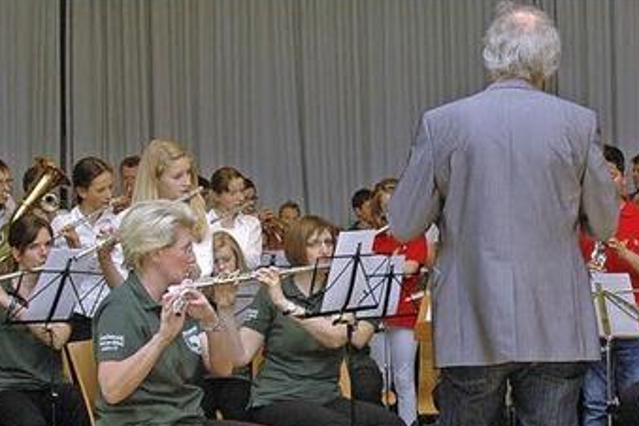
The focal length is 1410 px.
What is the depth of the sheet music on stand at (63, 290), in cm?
464.5
